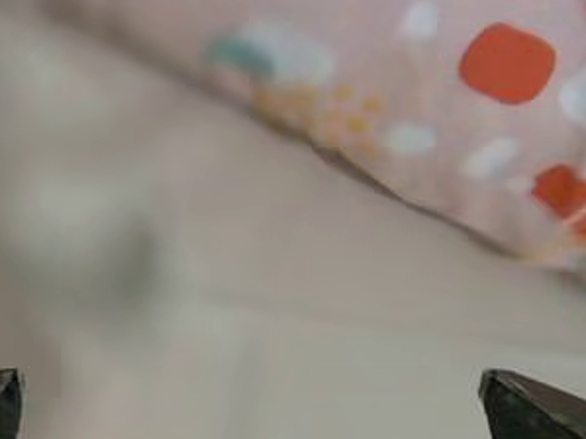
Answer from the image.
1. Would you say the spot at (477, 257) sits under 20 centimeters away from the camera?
no
